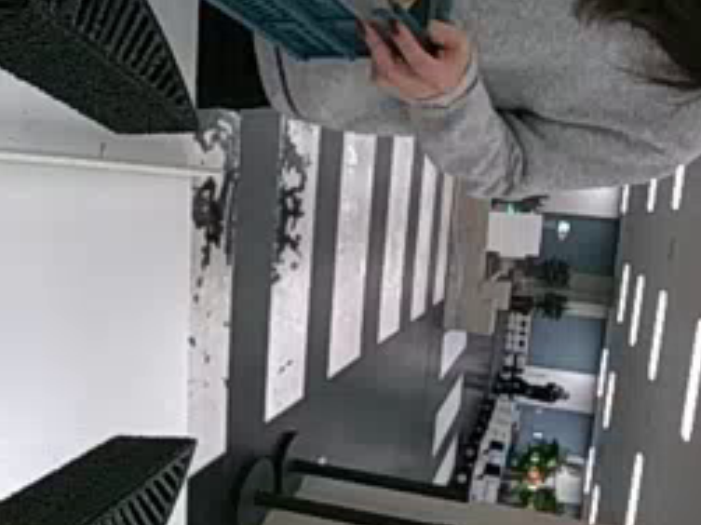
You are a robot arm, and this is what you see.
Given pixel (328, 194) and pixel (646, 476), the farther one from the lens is pixel (646, 476).
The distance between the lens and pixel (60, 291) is 0.54 metres.
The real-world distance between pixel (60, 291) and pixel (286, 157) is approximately 2.14 metres.
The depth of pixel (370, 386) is 4.18 metres.
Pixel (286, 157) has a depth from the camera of 2.62 metres.
